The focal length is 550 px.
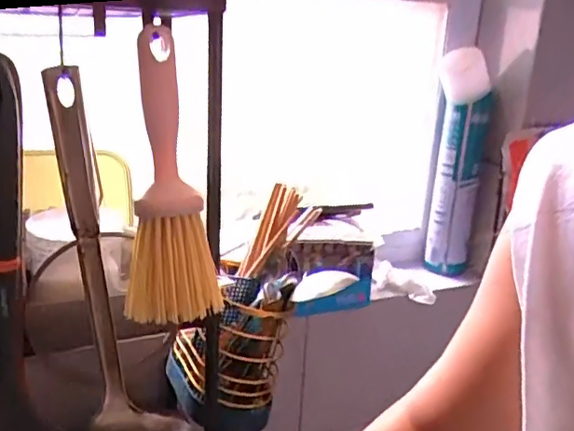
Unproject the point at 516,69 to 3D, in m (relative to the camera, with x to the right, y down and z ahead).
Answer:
(0.319, -0.203, 0.787)

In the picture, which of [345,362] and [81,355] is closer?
[81,355]

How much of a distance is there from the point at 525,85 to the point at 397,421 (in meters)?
0.563

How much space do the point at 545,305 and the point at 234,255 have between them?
44.9 centimetres

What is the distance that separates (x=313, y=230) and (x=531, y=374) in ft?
1.484

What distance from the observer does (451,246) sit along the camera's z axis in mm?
856

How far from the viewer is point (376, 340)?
81.1 centimetres

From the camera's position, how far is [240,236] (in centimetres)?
77.4

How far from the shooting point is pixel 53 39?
1.219 ft

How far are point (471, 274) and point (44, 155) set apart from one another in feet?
2.009

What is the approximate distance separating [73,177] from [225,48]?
0.167 m

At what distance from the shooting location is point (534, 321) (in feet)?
0.800

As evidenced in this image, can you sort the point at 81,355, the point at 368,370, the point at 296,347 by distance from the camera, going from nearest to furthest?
the point at 81,355
the point at 296,347
the point at 368,370

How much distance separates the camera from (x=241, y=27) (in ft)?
1.730

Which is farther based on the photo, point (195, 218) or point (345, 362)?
point (345, 362)

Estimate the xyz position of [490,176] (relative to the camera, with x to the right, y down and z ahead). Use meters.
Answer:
(0.291, -0.055, 0.806)

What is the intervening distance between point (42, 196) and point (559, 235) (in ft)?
1.633

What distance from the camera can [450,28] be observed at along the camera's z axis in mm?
815

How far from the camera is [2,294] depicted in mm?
384

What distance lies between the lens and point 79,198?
399 millimetres

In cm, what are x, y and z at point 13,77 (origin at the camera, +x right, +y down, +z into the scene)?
(-18.6, -9.4, 36.9)

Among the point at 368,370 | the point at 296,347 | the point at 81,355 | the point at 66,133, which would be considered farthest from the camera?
the point at 368,370

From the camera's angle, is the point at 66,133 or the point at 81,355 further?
the point at 81,355
